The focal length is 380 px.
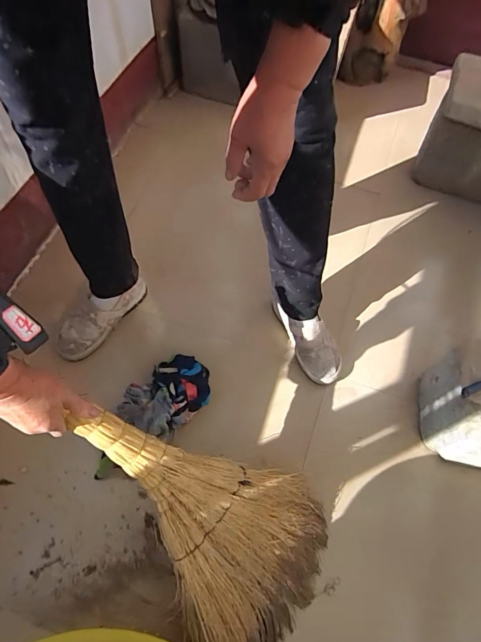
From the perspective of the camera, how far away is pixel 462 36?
4.518ft

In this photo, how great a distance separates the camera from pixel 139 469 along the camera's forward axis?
49.7 cm

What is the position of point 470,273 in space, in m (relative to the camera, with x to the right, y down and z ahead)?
(0.667, -0.123, 1.118)

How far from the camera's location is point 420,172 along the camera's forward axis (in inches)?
45.44

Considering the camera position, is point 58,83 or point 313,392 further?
point 313,392

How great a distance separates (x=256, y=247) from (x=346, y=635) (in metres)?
1.232

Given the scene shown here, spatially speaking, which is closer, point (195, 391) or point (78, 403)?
point (78, 403)

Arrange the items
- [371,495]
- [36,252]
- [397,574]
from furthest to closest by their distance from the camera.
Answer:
[36,252]
[371,495]
[397,574]

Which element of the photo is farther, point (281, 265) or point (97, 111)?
point (281, 265)

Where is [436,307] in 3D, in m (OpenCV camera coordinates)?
(0.575, -0.027, 1.115)

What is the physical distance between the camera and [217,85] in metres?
1.310

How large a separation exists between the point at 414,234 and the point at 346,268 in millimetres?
253

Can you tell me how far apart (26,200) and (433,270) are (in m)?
1.077

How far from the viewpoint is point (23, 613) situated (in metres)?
0.541

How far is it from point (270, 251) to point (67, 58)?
39.3 cm

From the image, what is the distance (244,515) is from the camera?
56.0cm

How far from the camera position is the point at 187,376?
74.4 centimetres

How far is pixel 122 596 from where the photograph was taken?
0.561 meters

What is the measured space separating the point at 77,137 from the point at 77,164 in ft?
0.114

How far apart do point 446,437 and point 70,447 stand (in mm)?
696

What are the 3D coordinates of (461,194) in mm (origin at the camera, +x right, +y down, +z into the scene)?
(609, -332, 1099)

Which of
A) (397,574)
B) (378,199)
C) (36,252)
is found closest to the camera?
(397,574)

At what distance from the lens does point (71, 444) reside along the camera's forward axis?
0.683 metres
